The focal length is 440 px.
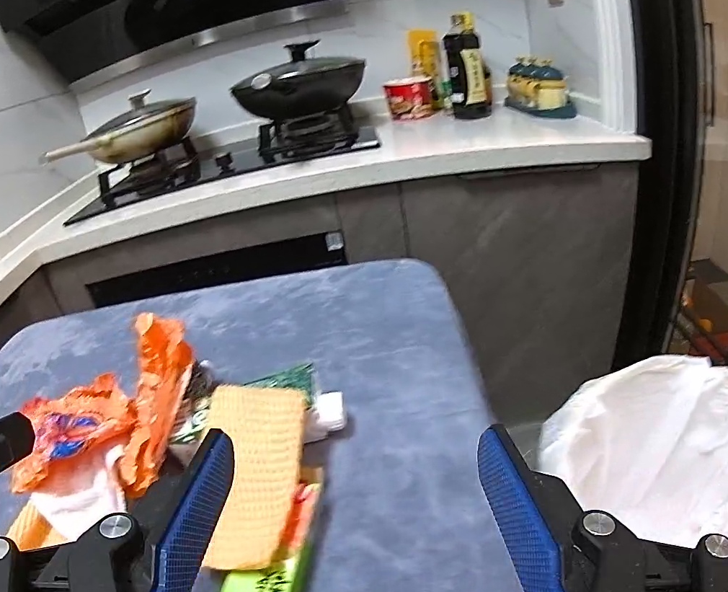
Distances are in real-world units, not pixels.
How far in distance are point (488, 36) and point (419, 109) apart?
14.95 inches

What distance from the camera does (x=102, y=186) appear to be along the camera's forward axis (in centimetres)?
96.3

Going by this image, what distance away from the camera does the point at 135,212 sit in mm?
804

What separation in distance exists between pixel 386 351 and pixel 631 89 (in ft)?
2.592

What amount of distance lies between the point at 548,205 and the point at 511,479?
0.826m

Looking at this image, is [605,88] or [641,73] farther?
[605,88]

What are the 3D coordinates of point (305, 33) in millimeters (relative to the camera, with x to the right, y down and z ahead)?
(-161, -754, 1118)

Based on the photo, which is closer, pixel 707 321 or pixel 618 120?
pixel 707 321

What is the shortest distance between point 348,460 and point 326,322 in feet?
0.611

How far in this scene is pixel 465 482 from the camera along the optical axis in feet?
0.932

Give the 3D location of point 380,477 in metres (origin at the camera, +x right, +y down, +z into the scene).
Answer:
(0.012, 0.128, 0.298)

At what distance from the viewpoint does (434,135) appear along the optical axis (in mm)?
889

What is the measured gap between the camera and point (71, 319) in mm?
587

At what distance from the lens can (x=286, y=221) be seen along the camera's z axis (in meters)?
0.815

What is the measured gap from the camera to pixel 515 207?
0.814m

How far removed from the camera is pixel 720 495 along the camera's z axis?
1.006ft

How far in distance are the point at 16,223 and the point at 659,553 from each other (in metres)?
1.246

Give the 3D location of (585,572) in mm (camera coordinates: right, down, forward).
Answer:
(40, 48, 61)

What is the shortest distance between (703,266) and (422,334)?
665 mm

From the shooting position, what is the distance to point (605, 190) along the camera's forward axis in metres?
0.797

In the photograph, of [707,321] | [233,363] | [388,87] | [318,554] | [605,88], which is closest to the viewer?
[318,554]

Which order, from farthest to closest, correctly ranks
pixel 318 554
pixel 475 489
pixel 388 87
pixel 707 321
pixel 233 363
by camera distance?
pixel 388 87 > pixel 707 321 > pixel 233 363 > pixel 475 489 > pixel 318 554

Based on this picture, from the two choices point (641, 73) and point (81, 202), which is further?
point (81, 202)
